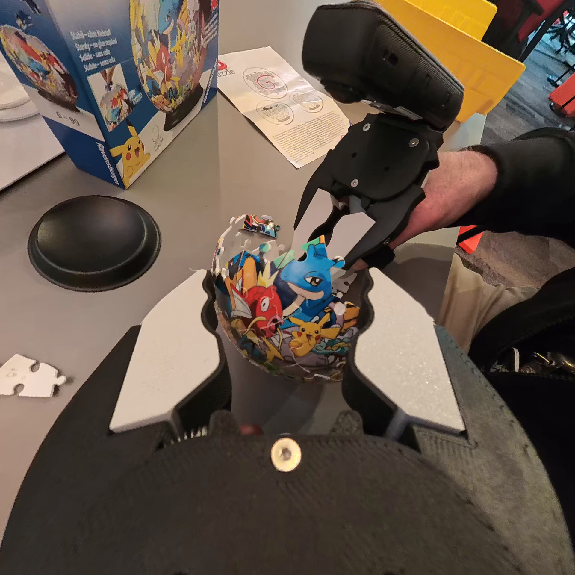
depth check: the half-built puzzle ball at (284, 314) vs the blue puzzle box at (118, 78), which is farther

the blue puzzle box

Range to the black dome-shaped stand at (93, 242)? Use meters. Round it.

Somewhere near 0.19 m.

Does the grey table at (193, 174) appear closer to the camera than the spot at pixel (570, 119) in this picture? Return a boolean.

True

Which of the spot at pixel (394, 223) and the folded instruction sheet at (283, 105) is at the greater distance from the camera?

the folded instruction sheet at (283, 105)

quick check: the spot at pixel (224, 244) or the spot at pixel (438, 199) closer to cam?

The spot at pixel (224, 244) is in front.

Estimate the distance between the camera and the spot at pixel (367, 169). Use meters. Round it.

Approximately 0.17 m.

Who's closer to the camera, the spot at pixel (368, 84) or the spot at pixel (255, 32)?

The spot at pixel (368, 84) is closest.

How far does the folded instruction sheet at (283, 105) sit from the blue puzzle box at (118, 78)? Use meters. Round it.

Roughly 0.23 m.

